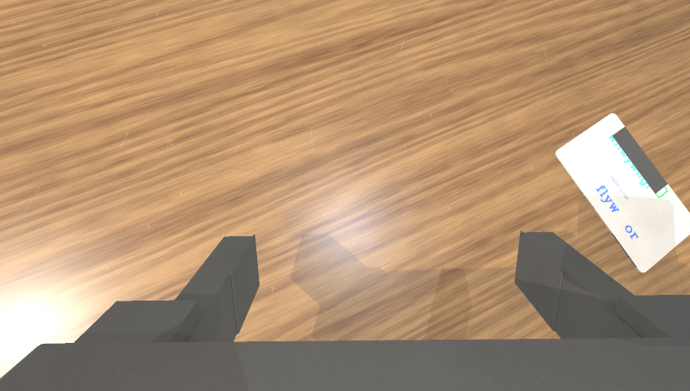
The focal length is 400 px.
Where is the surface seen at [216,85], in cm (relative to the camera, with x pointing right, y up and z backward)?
(-7.0, 6.0, -21.6)

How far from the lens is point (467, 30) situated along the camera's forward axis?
249 mm

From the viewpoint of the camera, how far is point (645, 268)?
23.1cm

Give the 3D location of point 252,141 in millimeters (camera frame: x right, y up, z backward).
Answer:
(-49, 29, -212)

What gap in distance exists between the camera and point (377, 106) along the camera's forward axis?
228 millimetres

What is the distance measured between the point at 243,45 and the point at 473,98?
5.44 inches

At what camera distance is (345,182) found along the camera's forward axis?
0.215 metres

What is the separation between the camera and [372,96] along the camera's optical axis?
9.02 inches

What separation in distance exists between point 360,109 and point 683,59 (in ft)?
0.760

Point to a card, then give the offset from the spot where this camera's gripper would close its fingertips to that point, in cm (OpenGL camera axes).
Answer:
[626,191], offset (15.3, 2.7, -8.2)

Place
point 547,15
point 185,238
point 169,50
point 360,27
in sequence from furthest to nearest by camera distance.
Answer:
point 547,15
point 360,27
point 169,50
point 185,238

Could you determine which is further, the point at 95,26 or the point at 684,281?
the point at 684,281

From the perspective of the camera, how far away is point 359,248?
0.209 metres

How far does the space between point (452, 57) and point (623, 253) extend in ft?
0.503

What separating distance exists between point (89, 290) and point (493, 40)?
10.38 inches

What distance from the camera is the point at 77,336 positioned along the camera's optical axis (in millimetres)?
180

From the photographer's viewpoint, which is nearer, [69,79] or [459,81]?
[69,79]

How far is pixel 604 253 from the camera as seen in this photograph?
230 millimetres
